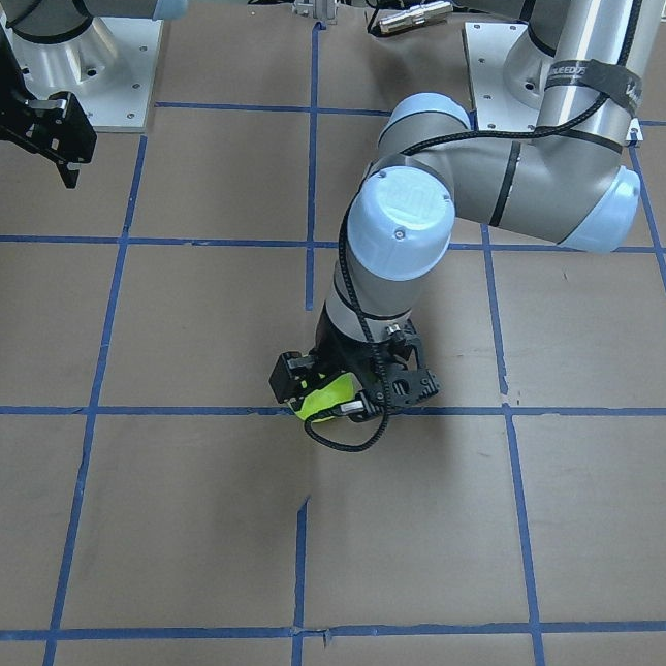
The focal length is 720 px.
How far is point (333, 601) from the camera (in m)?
0.748
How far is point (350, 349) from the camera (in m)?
0.632
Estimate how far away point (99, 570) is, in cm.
75.2
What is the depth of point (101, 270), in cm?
93.6
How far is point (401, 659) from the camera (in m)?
0.724
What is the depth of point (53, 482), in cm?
79.6
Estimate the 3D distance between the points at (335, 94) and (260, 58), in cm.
14.1
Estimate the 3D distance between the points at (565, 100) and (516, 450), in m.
0.421
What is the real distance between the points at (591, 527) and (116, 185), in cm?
75.6
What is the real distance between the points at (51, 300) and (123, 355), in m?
0.126
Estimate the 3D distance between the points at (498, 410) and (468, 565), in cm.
18.5
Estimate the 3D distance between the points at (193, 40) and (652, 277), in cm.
79.2
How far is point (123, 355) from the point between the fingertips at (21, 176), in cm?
29.2
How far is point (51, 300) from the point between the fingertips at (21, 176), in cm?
29.8
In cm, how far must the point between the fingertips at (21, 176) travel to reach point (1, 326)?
32.0
